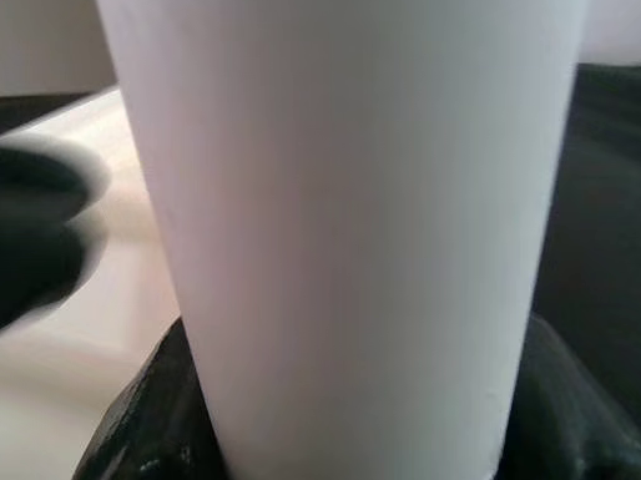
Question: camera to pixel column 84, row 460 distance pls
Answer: approx. 58 millimeters

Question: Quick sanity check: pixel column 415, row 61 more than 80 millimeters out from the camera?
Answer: no

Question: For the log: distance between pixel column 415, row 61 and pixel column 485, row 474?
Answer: approx. 47 millimeters

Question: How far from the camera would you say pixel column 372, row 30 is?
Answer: approx. 47 millimeters

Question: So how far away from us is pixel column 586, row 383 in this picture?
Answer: approx. 60 millimeters

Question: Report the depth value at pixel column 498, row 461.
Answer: approx. 61 millimeters

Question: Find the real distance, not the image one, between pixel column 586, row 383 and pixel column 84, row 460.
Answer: approx. 60 millimeters

